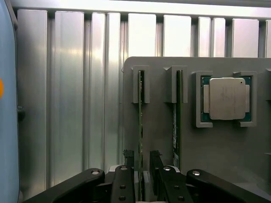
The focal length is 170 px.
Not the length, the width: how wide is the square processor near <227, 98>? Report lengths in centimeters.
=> 3.9 cm
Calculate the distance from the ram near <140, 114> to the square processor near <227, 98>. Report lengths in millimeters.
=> 91 mm
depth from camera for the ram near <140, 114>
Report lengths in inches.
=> 6.2 in
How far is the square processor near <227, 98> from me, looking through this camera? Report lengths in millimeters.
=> 168 mm
